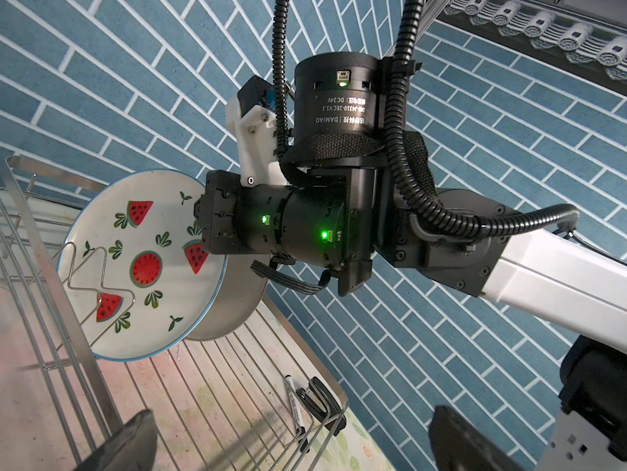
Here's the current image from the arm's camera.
Prompt: Range to pixel (275, 223) (mm)? Just the number.
Response: 186

Prompt: Range to pixel (602, 285) (mm)? Just the number.
Response: 183

Prompt: Range to pixel (423, 42) (mm)? Just the number.
Response: 824

Prompt: Range to pixel (22, 132) (mm)? Just the number.
Response: 376

Prompt: Range to pixel (451, 162) (mm)? Just the number.
Response: 735

Prompt: Range to pixel (459, 411) (mm)? Just the number.
Response: 628

Prompt: Can you tell how far pixel (187, 248) is from the camera (mm)? Just the number.
Response: 308

